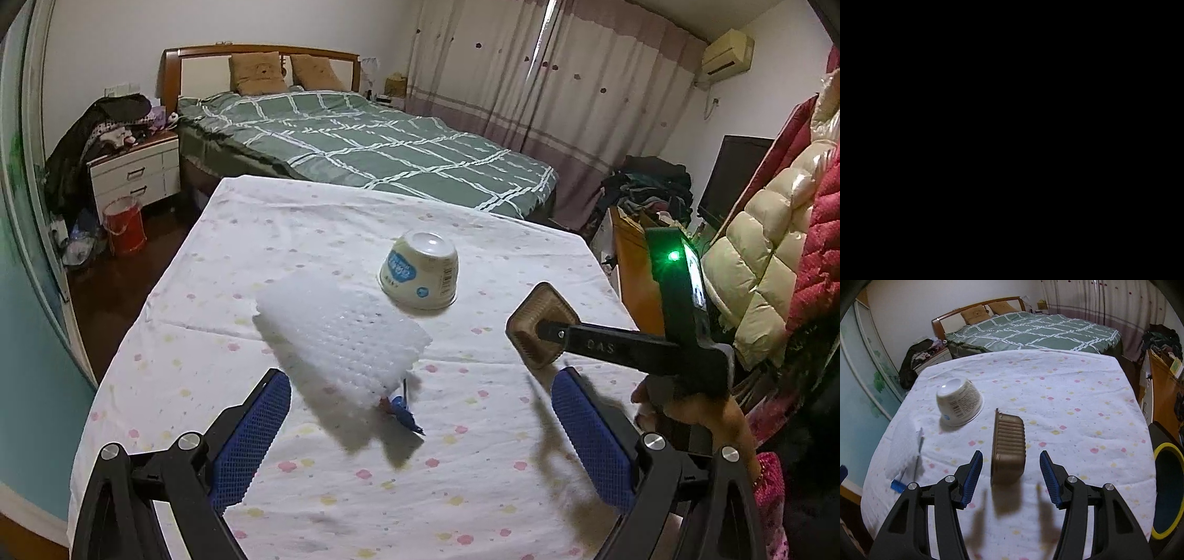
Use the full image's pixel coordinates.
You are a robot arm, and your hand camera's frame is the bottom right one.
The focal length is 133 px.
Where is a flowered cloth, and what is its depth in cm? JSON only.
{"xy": [1076, 388], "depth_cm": 22.0}
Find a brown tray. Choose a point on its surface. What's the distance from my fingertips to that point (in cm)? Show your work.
Where the fingertips would meet: pixel (1011, 457), depth ≈ 12.9 cm
Brown tray: pixel (1008, 443), depth ≈ 10.9 cm
Ahead = object depth - fingertip depth = 10.9 - 12.9 = -2.0 cm
Right of the fingertips ≈ -0.3 cm
Down from the fingertips ≈ -1.8 cm
Total distance = √(ahead² + right² + down²) = √((-2.0)² + (-0.3)² + (-1.8)²) = 2.7 cm
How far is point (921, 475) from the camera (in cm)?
16.3
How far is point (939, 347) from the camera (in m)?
1.605
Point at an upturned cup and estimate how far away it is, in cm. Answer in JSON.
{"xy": [959, 402], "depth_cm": 19.7}
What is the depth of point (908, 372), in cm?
142.1
